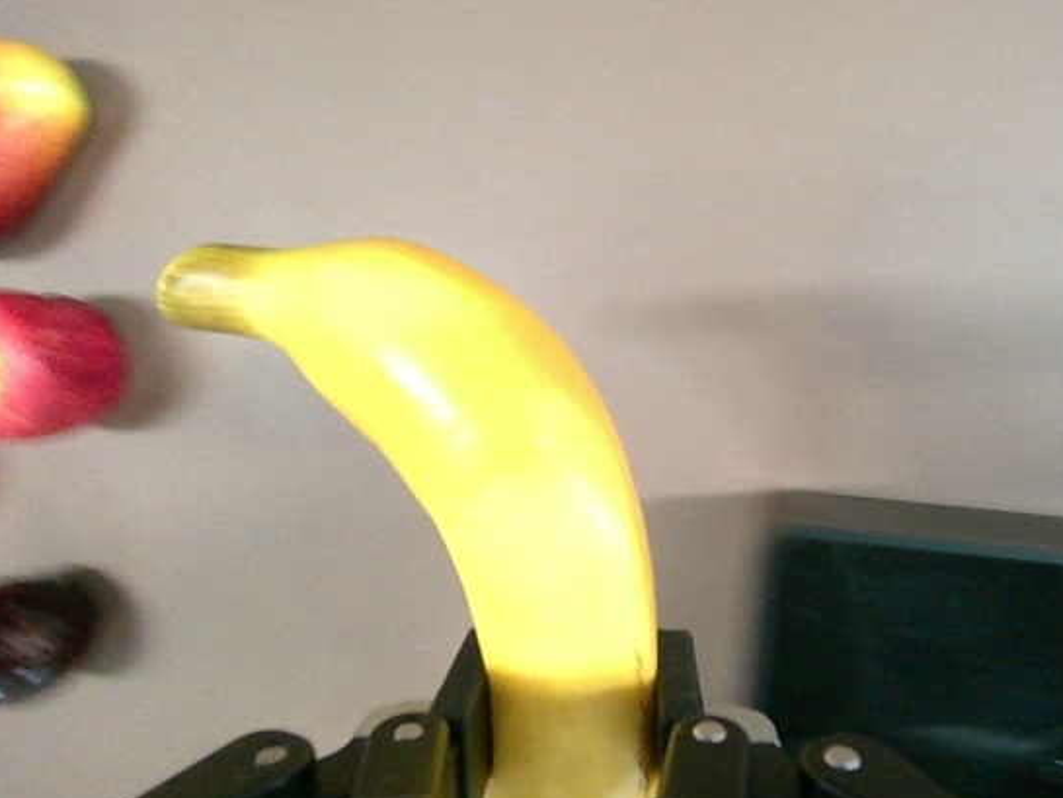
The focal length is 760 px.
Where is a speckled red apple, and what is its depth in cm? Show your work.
Position in the image: (61, 363)
Edge pixels: (60, 297), (60, 430)
Size in pixels = 430 - 297 = 133 px
Actual size ≈ 6.2 cm
Depth = focal length * actual size / size in pixels = 760 * 6.2 / 133 = 35.4 cm
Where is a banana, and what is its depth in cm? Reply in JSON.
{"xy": [455, 379], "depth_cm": 13.1}
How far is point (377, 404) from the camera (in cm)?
13.5
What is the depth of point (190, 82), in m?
0.36
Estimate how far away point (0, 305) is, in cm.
32.5
